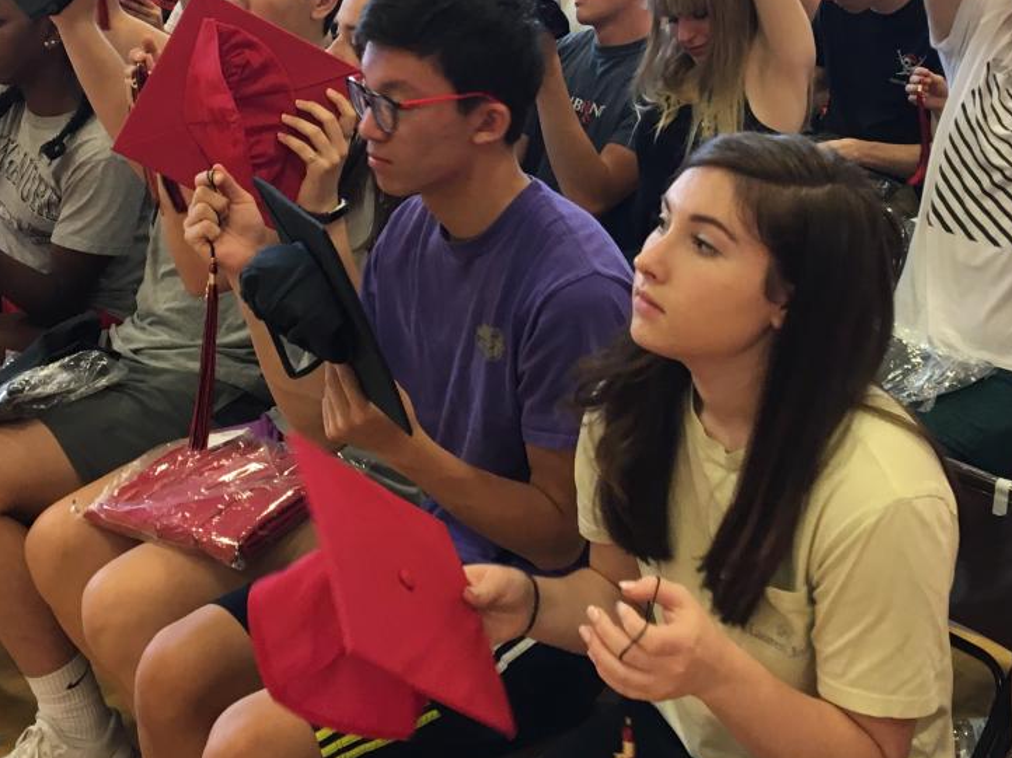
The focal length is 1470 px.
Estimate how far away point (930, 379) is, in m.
2.463
